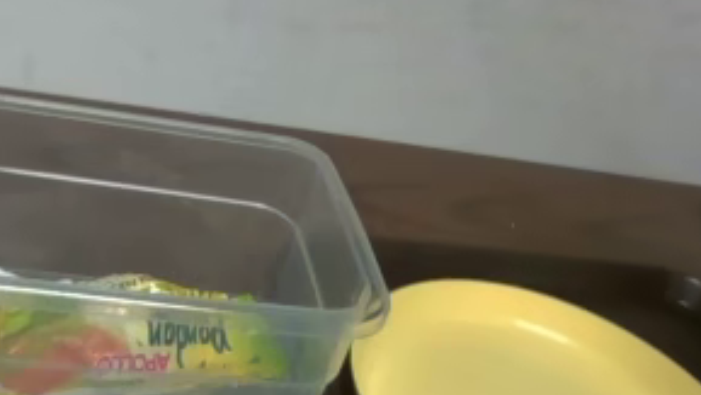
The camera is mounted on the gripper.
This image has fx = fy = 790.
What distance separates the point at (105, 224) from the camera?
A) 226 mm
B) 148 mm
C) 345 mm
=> C) 345 mm
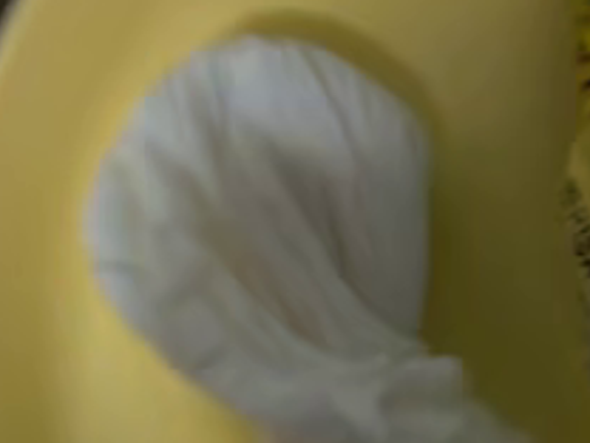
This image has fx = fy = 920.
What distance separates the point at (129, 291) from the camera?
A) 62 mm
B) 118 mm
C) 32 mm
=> B) 118 mm
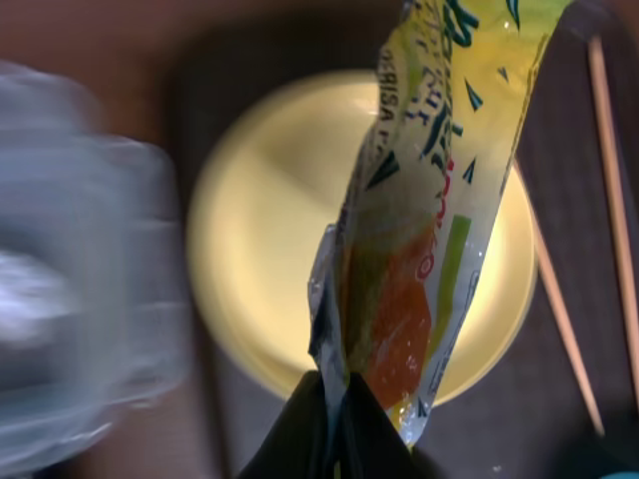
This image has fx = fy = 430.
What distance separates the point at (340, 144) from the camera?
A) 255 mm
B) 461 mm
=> A) 255 mm
